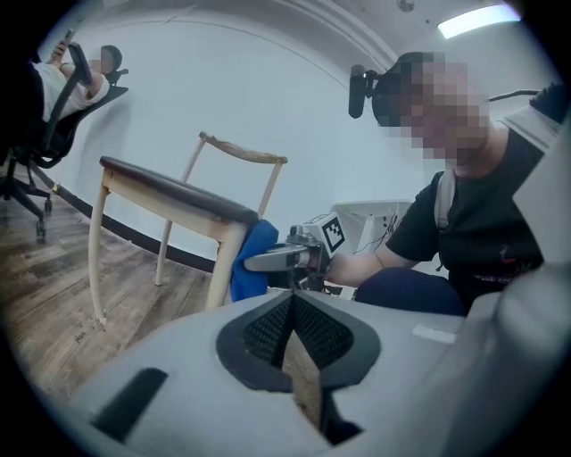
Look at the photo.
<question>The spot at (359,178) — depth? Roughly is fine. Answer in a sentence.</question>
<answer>The camera sees the spot at (359,178) at a depth of 121 centimetres.</answer>
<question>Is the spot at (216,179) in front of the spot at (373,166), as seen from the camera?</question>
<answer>yes</answer>
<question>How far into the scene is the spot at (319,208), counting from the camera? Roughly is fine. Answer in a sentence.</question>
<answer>From where the picture was taken, the spot at (319,208) is about 106 centimetres away.</answer>
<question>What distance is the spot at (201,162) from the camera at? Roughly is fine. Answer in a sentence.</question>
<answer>The distance from the camera to the spot at (201,162) comes out to 71 centimetres.</answer>
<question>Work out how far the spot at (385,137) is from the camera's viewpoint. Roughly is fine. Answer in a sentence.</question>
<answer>From where the picture was taken, the spot at (385,137) is about 139 centimetres away.</answer>
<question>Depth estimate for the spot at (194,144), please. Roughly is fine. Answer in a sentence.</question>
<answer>The spot at (194,144) is at a depth of 68 centimetres.</answer>
